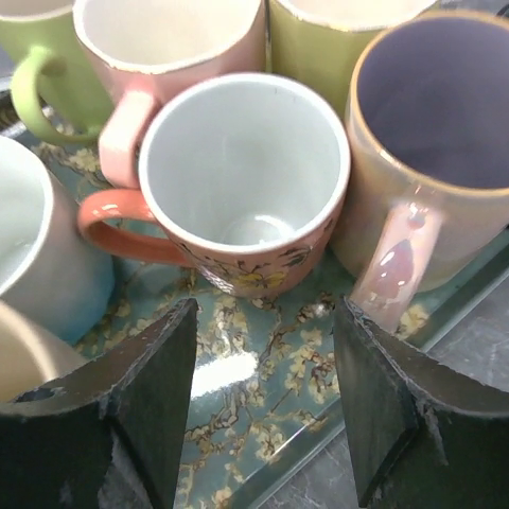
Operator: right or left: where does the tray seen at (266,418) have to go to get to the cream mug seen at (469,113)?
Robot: Right.
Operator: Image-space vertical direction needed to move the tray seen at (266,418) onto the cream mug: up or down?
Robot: Up.
